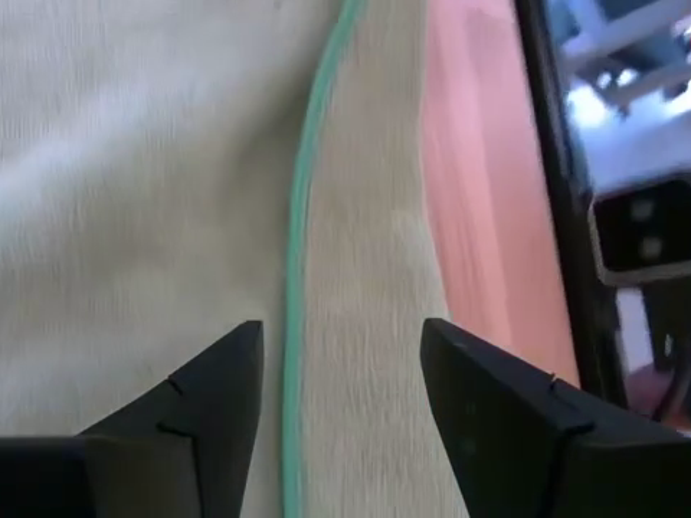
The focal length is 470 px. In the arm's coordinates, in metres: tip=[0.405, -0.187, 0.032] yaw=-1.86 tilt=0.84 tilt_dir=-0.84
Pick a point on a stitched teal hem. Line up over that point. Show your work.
Stitched teal hem: at (307, 166)
Spot straight below the gripper: (272, 361)
Gap right in the image ~ 0.011 m
Gap up in the image ~ 0.068 m
Image right, in the arm's axes = (cos(yaw), sin(yaw)) = (cos(-1.86), sin(-1.86)) = (-0.285, -0.958)
Image up, in the arm's axes = (-sin(yaw), cos(yaw)) = (0.958, -0.285)
Move = gap right * image right + gap up * image up = 0.011 * (-0.285, -0.958) + 0.068 * (0.958, -0.285) = (0.062, -0.030) m
New position = tip + move = (0.405, -0.187) + (0.062, -0.030) = (0.467, -0.217) m
Length of the move = sqrt(0.062**2 + (-0.030)**2) = 0.069 m
Lined up already (within 0.02 m)? 0.069 >= 0.02, so no
